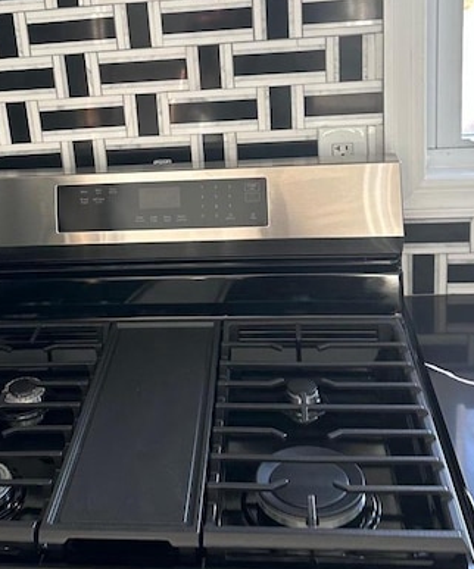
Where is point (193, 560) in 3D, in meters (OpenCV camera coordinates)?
(-0.05, 0.30, 1.04)

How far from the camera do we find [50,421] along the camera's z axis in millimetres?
1327

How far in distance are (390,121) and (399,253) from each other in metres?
0.22

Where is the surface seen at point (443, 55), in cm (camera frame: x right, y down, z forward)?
(35, -39, 165)

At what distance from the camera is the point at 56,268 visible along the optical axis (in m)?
1.63

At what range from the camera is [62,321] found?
1600 millimetres

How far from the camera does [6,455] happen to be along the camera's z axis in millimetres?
1187

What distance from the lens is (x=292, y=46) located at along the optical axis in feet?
5.18

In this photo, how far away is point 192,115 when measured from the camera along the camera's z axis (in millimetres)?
1632

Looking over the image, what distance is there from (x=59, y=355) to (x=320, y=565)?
2.06ft

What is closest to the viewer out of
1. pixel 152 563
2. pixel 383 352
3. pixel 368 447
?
pixel 152 563

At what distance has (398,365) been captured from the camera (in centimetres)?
138

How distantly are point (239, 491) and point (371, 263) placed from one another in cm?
56

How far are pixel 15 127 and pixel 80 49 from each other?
0.19 m

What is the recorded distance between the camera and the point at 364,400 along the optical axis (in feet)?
4.40

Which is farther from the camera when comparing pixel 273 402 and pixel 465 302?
pixel 465 302

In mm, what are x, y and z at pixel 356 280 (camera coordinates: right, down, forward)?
(197, -8, 1605)

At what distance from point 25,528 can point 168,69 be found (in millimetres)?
844

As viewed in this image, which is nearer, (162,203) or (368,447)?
(368,447)

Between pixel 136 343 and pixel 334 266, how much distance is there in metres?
0.36

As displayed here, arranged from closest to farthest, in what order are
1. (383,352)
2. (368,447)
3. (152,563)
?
(152,563), (368,447), (383,352)

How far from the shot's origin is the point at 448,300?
171cm
